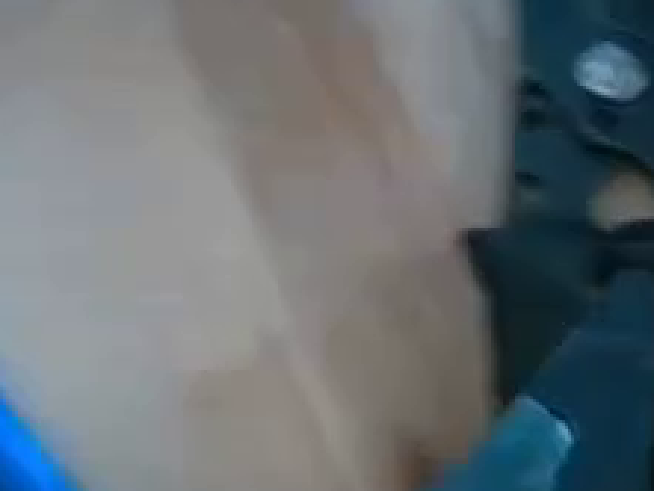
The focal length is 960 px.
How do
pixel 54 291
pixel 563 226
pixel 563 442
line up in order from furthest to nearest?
pixel 54 291
pixel 563 226
pixel 563 442

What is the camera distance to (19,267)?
16.1 centimetres

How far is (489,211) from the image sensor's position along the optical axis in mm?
149

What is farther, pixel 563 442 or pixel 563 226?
pixel 563 226

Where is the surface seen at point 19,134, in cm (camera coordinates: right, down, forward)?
(-4.7, -1.8, 16.7)

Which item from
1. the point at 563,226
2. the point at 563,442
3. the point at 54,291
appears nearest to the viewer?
the point at 563,442

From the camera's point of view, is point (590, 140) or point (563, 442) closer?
point (563, 442)

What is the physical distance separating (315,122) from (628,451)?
0.102 meters

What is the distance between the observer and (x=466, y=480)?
0.210 feet

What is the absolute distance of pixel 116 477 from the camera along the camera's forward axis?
0.151m

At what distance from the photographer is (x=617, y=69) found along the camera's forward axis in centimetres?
14.1

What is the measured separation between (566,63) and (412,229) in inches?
1.38

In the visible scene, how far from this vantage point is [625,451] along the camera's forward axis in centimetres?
6.4

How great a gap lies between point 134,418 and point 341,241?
3.8cm

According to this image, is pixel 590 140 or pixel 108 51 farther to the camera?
pixel 108 51

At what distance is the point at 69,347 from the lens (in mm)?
157

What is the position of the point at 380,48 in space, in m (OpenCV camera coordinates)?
(0.009, -0.032, 0.159)

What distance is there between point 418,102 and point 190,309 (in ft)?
0.153

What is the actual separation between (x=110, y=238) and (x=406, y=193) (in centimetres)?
4.5

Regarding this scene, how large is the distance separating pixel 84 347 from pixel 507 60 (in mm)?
77

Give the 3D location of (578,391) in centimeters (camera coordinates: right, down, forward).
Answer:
(1.9, 1.2, 7.4)

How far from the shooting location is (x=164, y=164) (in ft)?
0.528

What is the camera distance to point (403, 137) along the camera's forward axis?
154mm
